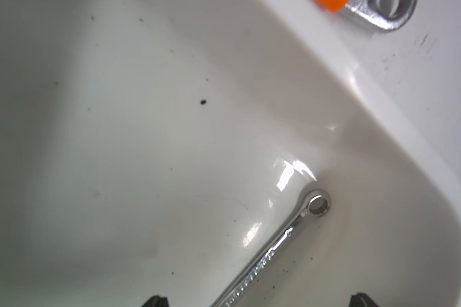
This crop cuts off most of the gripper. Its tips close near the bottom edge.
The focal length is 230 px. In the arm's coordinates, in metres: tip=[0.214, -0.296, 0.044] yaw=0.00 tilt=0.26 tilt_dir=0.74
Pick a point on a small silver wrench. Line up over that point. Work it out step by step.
Small silver wrench: pixel (262, 262)
Going straight down, the gripper lands at: (250, 253)
Gap right in the image ≈ 0.007 m
Gap up in the image ≈ -0.006 m
Image right, in the arm's axes = (cos(yaw), sin(yaw)) = (cos(0.00), sin(0.00)) = (1.000, 0.000)
Image up, in the arm's axes = (-sin(yaw), cos(yaw)) = (0.000, 1.000)
Move = gap right * image right + gap up * image up = 0.007 * (1.000, 0.000) + (-0.006) * (0.000, 1.000) = (0.007, -0.006) m
New position = tip + move = (0.214, -0.296) + (0.007, -0.006) = (0.221, -0.302) m
Distance to move = sqrt(0.007^2 + (-0.006)^2) = 0.009 m
Lined up to begin with (within 0.02 m)? 0.009 < 0.02, so yes
